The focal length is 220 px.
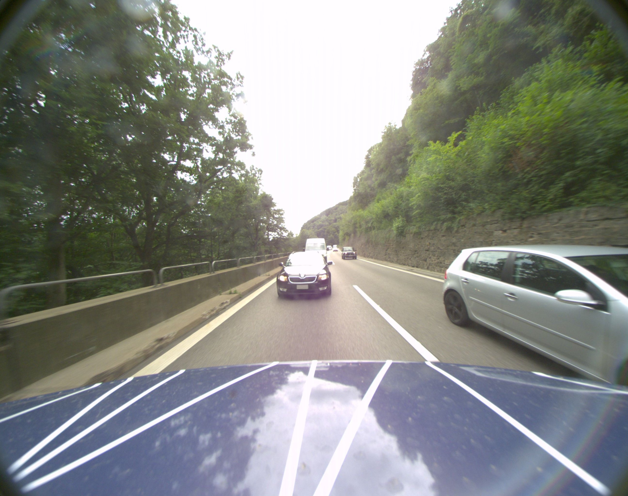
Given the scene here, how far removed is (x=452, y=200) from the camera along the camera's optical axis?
1107cm

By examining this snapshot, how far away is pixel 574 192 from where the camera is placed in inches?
275

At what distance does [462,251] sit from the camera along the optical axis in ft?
31.4

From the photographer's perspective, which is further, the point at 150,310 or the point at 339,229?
the point at 339,229

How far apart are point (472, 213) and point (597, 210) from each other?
412 centimetres

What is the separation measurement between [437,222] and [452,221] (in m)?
1.40

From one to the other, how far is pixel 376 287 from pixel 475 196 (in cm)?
587

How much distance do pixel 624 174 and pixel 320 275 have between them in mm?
8152

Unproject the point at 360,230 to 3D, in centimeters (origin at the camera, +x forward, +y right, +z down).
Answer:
(3621, 737, -323)

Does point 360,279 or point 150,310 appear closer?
point 150,310

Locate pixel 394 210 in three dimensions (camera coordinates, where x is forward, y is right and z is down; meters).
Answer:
(19.09, 6.87, -3.48)

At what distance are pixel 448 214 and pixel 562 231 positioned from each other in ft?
18.7

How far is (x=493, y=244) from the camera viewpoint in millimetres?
8000

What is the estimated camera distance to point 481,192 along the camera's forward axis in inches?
360

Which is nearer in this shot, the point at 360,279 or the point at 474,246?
the point at 474,246

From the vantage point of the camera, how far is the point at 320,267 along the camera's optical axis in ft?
31.7

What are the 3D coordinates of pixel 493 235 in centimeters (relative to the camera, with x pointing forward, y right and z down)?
(812, 656, -55)

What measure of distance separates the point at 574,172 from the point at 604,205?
1239 mm

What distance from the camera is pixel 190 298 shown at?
18.5 ft

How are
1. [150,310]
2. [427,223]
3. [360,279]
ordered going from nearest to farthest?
[150,310]
[360,279]
[427,223]

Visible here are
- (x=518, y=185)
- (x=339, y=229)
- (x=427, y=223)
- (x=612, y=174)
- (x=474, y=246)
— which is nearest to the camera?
(x=612, y=174)

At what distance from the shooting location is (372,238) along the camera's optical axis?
27.3m

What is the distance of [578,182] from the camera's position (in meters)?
5.73
